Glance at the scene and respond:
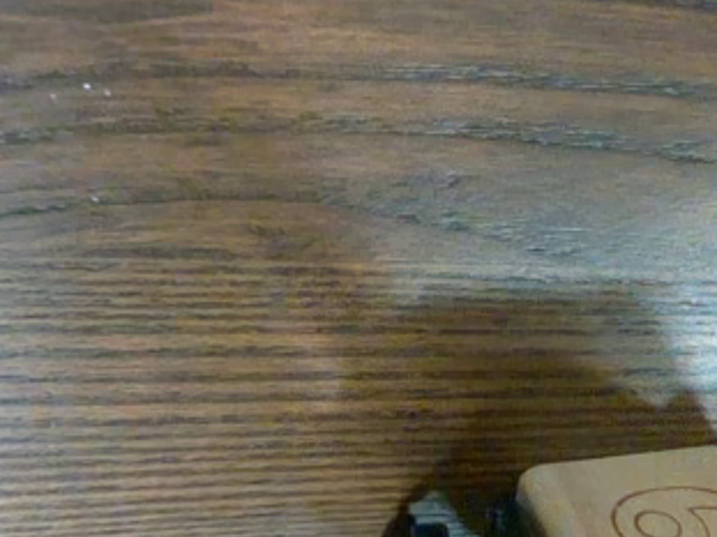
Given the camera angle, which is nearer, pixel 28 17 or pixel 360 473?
pixel 28 17

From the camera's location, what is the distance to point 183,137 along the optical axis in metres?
0.07

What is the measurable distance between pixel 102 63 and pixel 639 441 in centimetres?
7.7

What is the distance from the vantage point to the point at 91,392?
8.2cm

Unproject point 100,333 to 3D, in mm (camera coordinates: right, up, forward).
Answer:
(-26, -7, 79)

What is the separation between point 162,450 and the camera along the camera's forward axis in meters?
0.09

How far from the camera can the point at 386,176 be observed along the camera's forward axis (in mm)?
77

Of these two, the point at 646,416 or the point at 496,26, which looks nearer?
the point at 496,26

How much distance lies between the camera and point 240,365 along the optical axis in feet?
0.27

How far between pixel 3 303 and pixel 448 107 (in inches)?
1.88

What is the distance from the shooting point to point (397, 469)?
0.298 feet

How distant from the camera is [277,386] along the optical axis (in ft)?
0.28

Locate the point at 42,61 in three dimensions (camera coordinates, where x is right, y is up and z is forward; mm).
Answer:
(-27, 18, 69)

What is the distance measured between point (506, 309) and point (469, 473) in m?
0.02

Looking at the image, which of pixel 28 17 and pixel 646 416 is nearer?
pixel 28 17

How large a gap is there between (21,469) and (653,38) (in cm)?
8.1

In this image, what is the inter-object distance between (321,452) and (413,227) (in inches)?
1.16

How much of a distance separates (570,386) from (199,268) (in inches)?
1.81

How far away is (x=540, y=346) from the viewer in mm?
87

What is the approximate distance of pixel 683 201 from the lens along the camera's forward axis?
8.2cm

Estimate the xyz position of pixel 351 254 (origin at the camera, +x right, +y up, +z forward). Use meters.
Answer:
(-0.001, 0.001, 0.079)
